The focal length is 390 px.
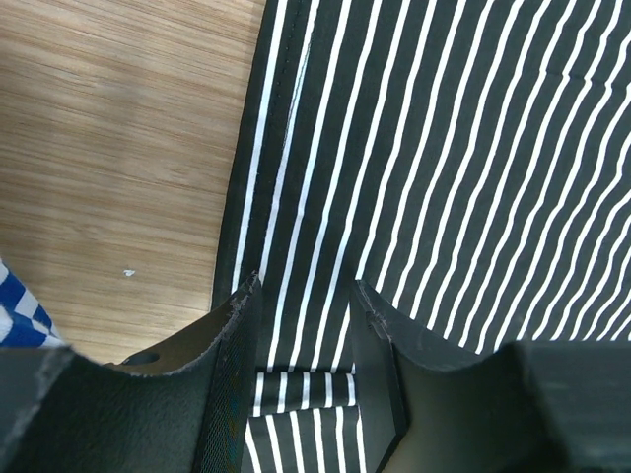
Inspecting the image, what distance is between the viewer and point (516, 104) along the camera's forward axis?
0.474ft

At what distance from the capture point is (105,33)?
0.115m

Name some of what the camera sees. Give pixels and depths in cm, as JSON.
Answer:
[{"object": "striped cloth", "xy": [473, 147], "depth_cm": 14.8}]

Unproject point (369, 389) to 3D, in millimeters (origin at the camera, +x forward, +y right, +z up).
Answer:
(100, 14, -39)

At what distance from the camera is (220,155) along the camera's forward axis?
0.437 feet

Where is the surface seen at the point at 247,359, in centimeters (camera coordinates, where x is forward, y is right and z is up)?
(10.8, -1.9, -3.4)

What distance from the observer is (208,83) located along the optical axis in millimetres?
125

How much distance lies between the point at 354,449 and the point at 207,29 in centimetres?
19.4

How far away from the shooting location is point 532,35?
0.447 ft

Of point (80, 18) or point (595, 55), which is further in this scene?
point (595, 55)

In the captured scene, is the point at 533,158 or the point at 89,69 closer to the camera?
the point at 89,69

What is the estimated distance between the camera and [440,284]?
167 millimetres

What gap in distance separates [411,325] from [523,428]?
5.8 cm

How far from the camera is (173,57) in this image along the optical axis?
0.395 ft

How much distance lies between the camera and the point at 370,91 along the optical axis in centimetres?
13.4

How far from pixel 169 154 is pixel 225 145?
0.062 ft

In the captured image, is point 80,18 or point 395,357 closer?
point 395,357

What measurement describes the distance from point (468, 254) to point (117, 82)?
0.478 ft
